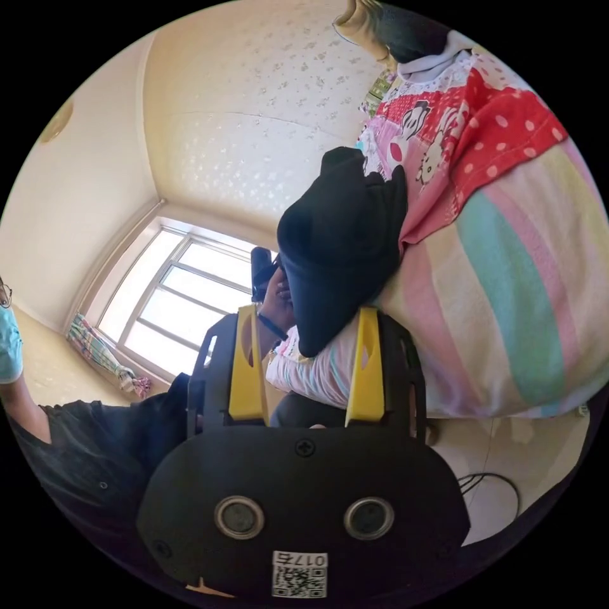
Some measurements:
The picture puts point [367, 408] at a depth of 0.2 feet.
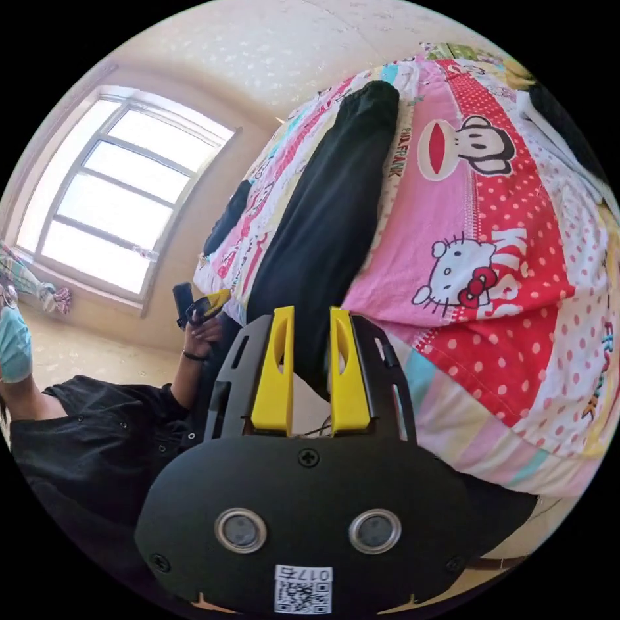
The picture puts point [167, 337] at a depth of 4.3 feet.
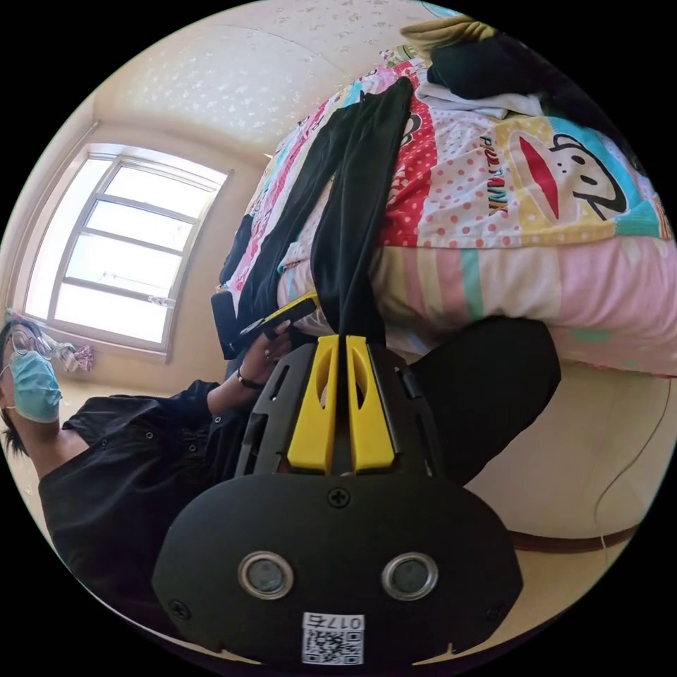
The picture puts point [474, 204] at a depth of 0.5 feet.
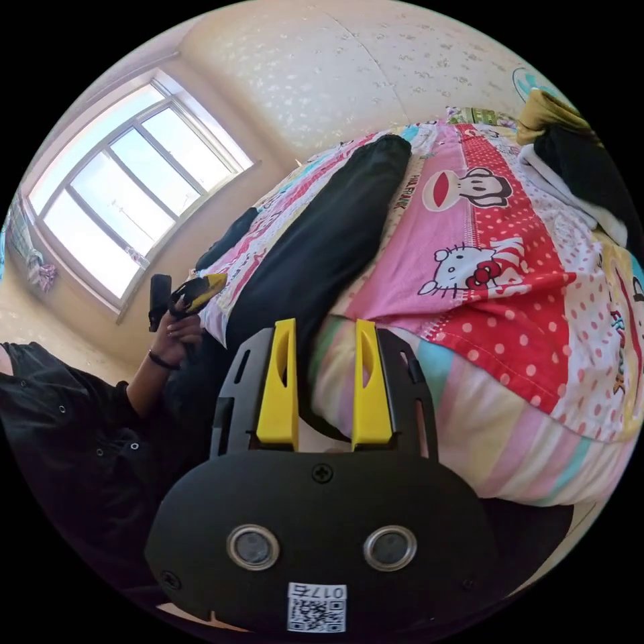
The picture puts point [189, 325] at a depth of 1.0 feet.
